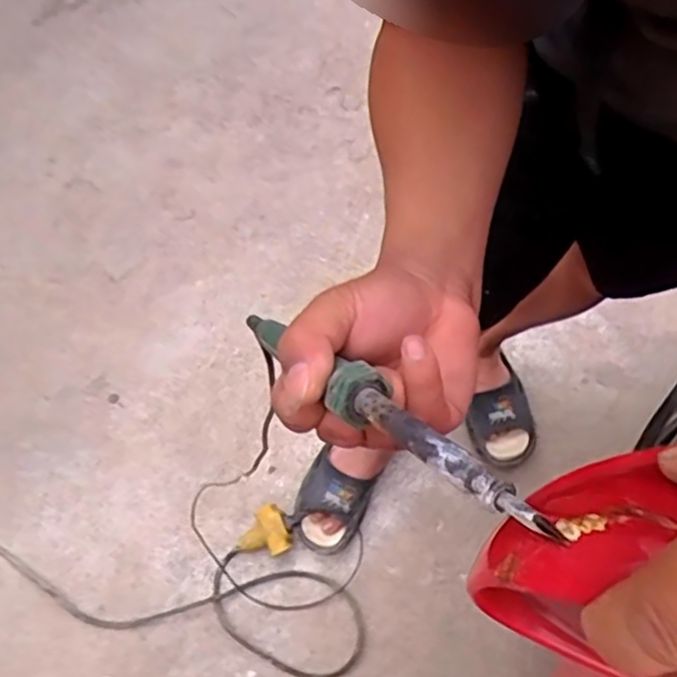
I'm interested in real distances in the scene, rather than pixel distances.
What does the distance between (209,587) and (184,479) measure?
195mm

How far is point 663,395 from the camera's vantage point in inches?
49.95

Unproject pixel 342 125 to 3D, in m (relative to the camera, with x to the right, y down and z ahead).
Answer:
(0.008, -0.474, 1.532)

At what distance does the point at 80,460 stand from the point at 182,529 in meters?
0.226

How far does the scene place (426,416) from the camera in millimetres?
318

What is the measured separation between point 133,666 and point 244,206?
2.969 feet

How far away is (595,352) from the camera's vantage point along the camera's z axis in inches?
52.34

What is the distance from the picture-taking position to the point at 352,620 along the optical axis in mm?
1117

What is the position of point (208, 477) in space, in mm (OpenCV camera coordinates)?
(-237, 253, 1255)

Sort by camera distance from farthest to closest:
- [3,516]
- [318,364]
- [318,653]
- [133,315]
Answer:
[133,315]
[3,516]
[318,653]
[318,364]

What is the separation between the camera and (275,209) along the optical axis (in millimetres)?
1471

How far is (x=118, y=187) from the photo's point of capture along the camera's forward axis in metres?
1.497

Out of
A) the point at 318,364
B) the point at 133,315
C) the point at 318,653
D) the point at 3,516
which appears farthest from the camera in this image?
the point at 133,315

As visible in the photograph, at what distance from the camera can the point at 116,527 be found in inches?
47.31

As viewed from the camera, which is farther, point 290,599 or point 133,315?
point 133,315

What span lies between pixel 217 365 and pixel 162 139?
57.9 cm

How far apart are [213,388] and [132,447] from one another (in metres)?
0.189

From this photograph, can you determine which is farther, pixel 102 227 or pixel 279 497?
pixel 102 227

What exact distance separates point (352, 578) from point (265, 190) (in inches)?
33.28

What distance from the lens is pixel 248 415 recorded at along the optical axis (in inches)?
49.73

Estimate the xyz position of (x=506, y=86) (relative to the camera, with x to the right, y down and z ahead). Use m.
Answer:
(0.111, -0.167, 0.457)

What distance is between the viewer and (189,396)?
52.73 inches
